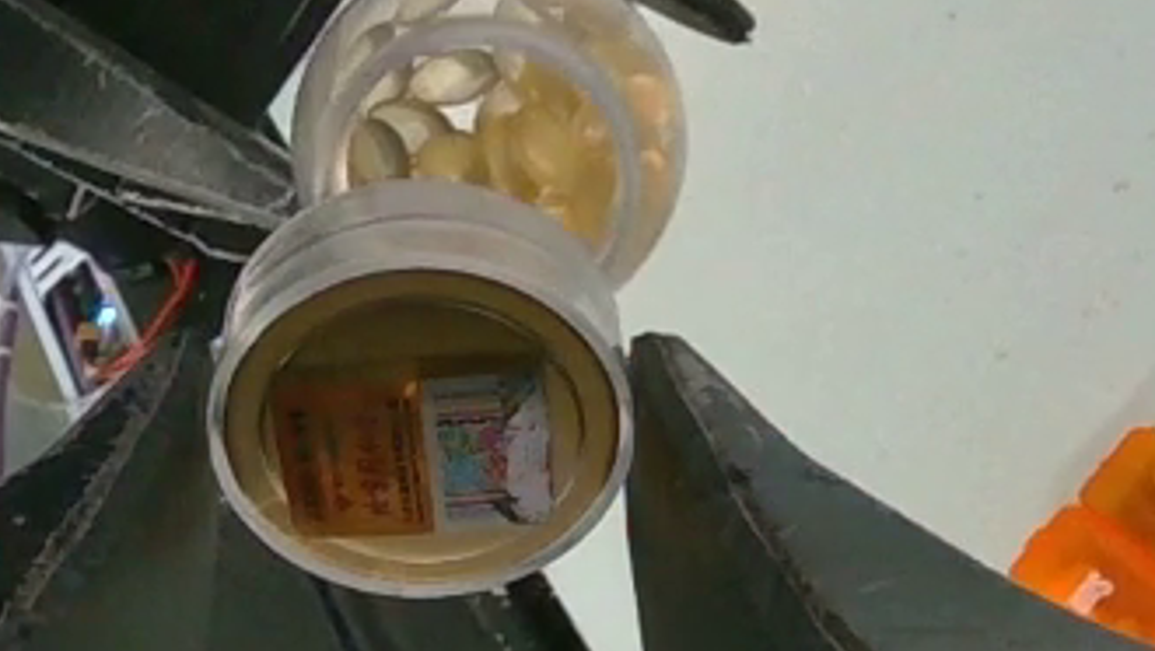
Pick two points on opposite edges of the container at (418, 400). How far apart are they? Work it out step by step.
Real span ≈ 3.7 cm
Edge pixels: (418, 183), (418, 596)
Span in pixels = 596 − 183 = 413 px
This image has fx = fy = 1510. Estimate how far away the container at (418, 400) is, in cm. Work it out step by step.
Distance from the camera = focal length × real span ÷ span in pixels = 1510 × 3.7 ÷ 413 = 13.5 cm
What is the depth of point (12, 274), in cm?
69.3
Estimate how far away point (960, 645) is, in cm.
7.2
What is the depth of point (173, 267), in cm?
64.4
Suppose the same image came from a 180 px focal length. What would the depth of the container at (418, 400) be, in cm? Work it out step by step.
Distance from the camera = focal length × real span ÷ span in pixels = 180 × 3.7 ÷ 413 = 1.6 cm
